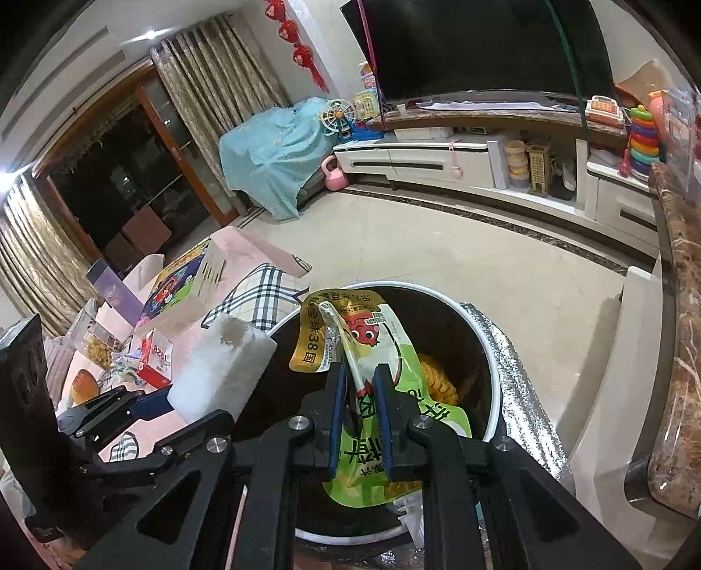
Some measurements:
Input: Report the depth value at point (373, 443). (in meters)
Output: The depth is 0.101 m.
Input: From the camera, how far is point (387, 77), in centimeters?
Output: That's 102.8 cm.
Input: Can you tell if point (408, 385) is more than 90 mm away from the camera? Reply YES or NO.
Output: YES.
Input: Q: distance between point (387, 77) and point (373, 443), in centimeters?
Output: Straight line: 152.8 cm.
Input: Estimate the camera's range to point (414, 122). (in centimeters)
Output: It's roughly 104.2 cm from the lens.
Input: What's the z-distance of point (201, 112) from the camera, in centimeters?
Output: About 171.4 cm.
